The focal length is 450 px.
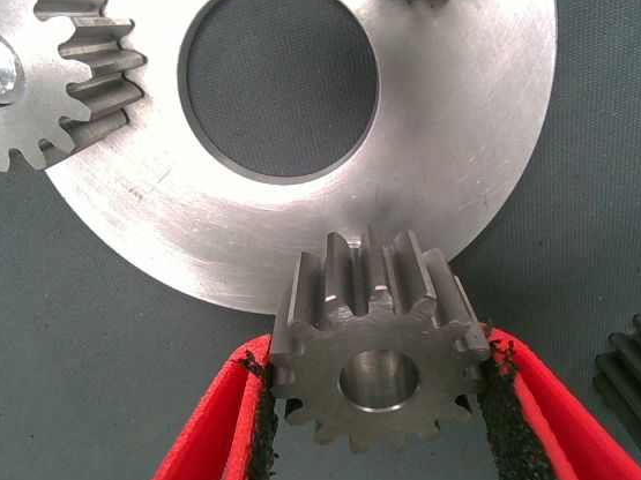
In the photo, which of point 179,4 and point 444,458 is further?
point 444,458

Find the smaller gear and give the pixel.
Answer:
(373,351)

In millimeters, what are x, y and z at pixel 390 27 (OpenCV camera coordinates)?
(17, -51, 103)

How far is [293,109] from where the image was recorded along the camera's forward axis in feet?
0.39

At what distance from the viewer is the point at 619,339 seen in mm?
150

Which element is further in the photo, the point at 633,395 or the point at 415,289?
the point at 633,395

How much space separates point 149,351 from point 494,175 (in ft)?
0.42

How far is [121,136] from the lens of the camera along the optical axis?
0.383 ft

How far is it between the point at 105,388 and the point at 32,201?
0.08m

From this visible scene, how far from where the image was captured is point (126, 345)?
0.523ft

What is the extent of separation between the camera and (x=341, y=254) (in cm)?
8.9

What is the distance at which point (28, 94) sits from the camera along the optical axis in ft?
0.29

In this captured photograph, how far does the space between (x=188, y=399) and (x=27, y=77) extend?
0.12 metres

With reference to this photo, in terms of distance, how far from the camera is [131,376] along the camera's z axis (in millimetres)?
166

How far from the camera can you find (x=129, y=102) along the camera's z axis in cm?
10.4

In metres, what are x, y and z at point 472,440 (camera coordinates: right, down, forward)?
(0.060, 0.079, 0.175)

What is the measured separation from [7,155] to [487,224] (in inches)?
4.64

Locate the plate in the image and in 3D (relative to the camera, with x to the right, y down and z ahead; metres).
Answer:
(467,160), at (0.039, -0.021, 0.116)

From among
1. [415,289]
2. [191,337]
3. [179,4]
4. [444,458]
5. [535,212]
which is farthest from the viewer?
[444,458]
